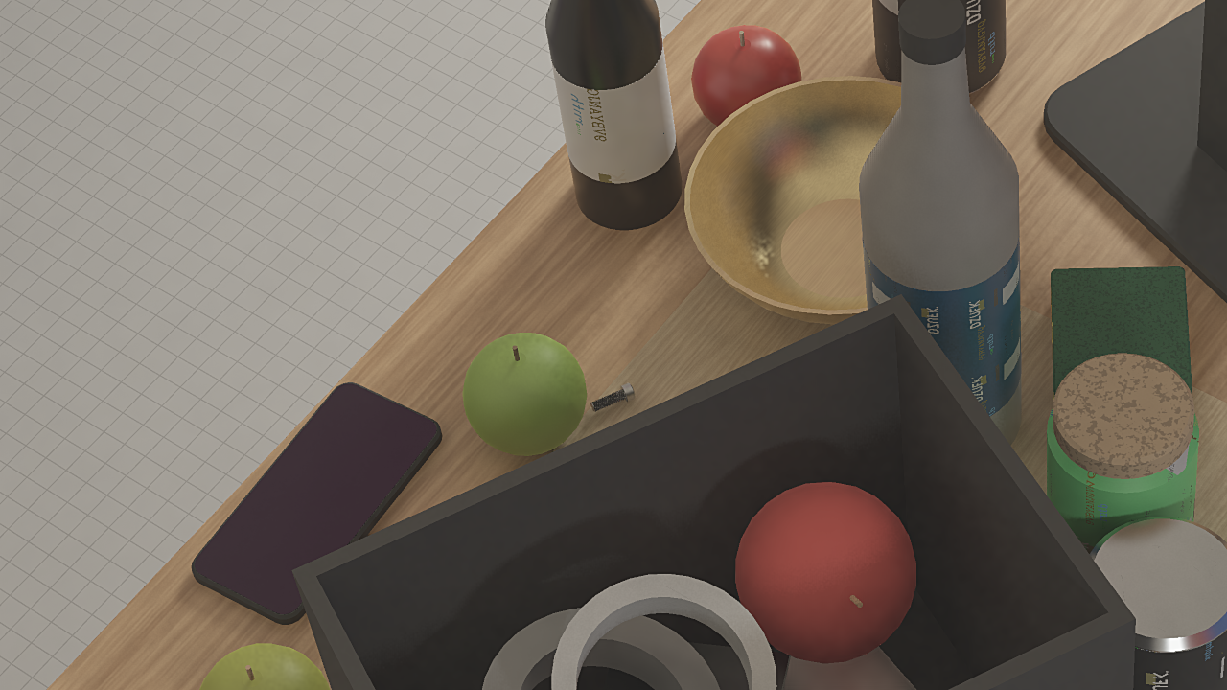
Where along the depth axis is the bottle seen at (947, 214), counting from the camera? 4.9 feet.
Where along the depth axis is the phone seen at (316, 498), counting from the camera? 5.5 feet.
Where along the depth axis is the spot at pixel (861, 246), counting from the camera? 5.7 feet.
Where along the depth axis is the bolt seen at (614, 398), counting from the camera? 5.6 feet.
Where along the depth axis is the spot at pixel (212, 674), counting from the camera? 5.1 feet.
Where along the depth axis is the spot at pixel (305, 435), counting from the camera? 5.6 feet.
